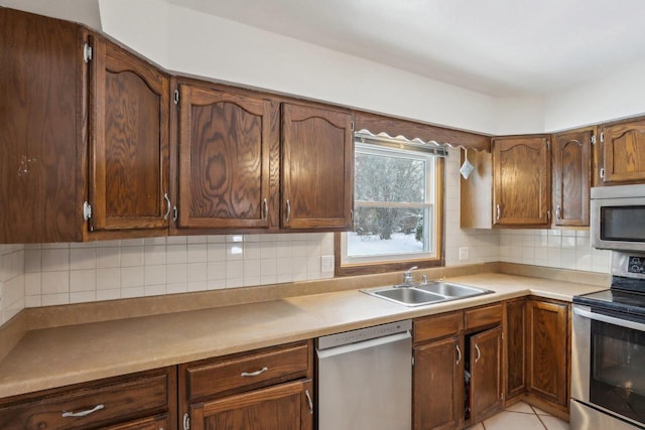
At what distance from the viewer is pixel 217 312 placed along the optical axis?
74.9 inches

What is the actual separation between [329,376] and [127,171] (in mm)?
1296

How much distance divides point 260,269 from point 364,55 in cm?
145

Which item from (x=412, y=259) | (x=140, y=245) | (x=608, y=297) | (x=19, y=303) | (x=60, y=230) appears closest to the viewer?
(x=60, y=230)

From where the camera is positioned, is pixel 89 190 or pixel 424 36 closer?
pixel 89 190

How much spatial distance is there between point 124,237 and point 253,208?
607 mm

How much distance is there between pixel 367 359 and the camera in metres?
1.81

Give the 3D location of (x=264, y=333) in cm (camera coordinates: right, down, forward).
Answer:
(-26, 53, 157)

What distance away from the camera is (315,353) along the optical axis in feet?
5.52

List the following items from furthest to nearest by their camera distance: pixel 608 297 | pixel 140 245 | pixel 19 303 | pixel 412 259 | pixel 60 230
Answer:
1. pixel 412 259
2. pixel 608 297
3. pixel 140 245
4. pixel 19 303
5. pixel 60 230

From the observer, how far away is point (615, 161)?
237 centimetres

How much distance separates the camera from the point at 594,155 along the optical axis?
2494 mm

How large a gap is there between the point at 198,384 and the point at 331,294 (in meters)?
1.10

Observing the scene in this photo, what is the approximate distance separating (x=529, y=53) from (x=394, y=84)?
31.4 inches

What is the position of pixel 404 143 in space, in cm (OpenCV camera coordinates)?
(66, -57, 282)

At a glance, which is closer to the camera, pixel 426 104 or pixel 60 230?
pixel 60 230

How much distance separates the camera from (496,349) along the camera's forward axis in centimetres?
242

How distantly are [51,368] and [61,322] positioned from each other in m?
0.53

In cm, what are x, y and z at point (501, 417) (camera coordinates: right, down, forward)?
(123, 139, 243)

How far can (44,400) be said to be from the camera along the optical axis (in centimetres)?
116

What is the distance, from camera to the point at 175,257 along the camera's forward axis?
193cm

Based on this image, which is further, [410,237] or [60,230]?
[410,237]

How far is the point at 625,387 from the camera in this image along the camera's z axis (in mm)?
2045
